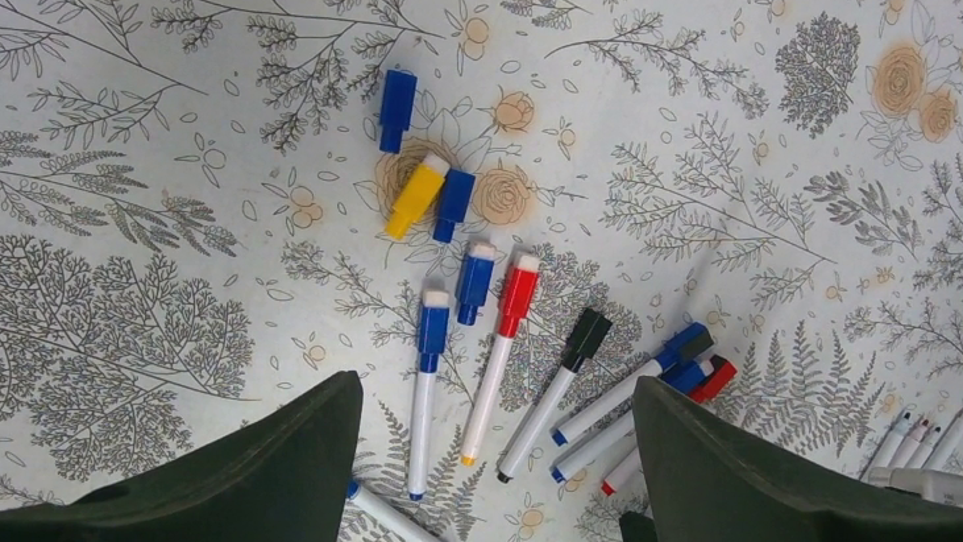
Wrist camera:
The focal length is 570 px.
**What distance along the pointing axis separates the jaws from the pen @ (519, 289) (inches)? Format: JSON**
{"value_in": 4.2}

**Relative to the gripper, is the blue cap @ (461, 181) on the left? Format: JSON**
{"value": true}

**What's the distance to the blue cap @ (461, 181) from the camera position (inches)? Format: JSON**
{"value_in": 10.0}

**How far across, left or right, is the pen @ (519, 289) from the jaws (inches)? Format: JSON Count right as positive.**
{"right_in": 0.3}

